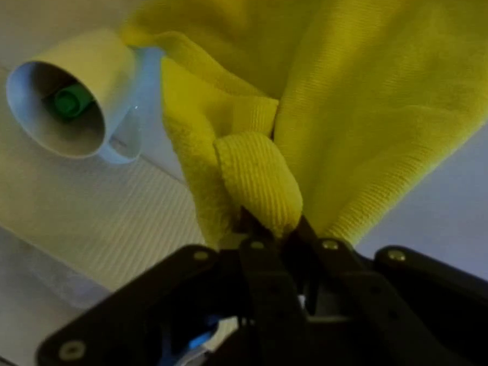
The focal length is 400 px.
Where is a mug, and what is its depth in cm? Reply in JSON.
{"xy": [92, 61], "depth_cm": 28.3}
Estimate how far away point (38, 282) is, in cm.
57.5
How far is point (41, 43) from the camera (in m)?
0.39
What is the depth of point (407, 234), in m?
0.40
